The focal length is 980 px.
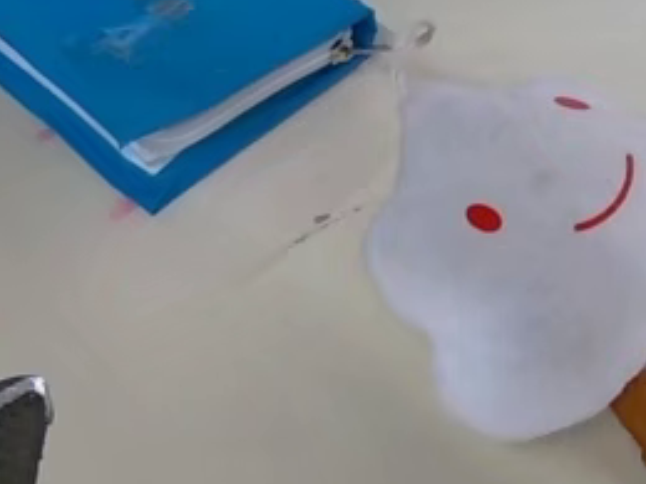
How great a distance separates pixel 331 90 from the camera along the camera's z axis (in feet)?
0.94

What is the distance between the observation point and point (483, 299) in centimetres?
21.9

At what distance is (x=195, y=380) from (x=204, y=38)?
0.10m

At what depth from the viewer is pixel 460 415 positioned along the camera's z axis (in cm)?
21.0

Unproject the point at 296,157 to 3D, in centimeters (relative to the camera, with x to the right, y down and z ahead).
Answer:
(-0.8, -2.2, 26.7)

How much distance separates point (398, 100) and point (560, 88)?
43 millimetres

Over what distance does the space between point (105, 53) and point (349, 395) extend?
0.12m

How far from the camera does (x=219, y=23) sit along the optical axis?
270 millimetres

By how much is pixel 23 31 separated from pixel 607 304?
168mm

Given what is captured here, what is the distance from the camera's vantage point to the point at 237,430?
209 mm

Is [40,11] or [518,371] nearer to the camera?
[518,371]

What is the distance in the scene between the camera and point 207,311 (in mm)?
231

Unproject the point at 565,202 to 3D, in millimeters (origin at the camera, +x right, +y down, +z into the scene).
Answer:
(54, -9, 225)

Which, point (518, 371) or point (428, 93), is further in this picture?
point (428, 93)

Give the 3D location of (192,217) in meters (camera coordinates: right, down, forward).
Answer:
(-0.034, -0.006, 0.251)

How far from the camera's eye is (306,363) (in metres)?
0.22

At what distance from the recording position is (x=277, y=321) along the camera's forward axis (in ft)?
0.75

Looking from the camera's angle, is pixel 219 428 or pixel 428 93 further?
pixel 428 93

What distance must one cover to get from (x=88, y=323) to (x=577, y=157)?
12.1cm

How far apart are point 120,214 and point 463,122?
3.54 inches

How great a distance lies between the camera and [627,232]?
21.7 cm
